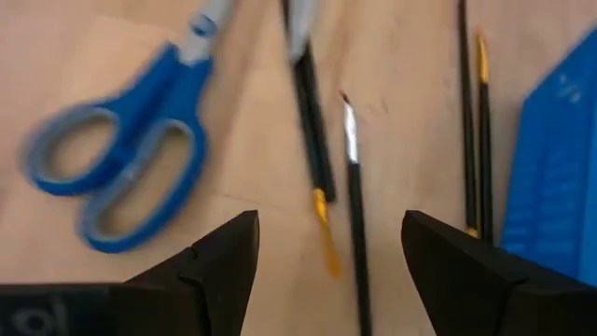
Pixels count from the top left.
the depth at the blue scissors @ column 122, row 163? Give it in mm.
Estimated at 134 mm.

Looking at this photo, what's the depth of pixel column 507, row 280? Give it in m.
Close to 0.059 m.

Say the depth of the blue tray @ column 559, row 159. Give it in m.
Maybe 0.109 m.

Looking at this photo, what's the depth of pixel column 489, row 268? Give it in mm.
Its depth is about 64 mm.

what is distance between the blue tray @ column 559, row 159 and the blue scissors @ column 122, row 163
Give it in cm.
My estimate is 17.5 cm.

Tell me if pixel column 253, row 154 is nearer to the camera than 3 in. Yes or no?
no

